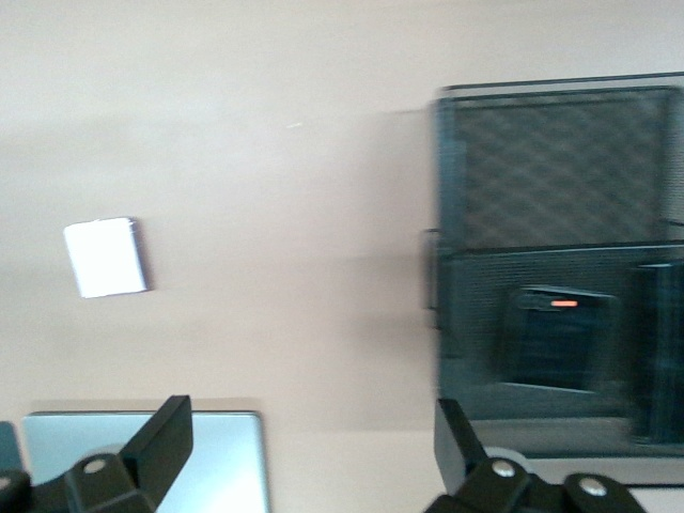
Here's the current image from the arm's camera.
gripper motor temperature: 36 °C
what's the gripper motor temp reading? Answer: 36 °C
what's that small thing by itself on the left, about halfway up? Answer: It's a small, flat, white, roughly rectangular object, but I can't tell exactly what it is.
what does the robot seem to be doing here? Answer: Moving over a tabletop, maybe to pick or place something
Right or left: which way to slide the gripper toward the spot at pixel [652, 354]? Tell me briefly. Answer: Right, no doubt.
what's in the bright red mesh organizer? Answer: The mesh organizer is black or dark, not red, and it holds some dark boxy items.
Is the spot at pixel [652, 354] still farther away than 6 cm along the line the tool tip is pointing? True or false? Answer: True.
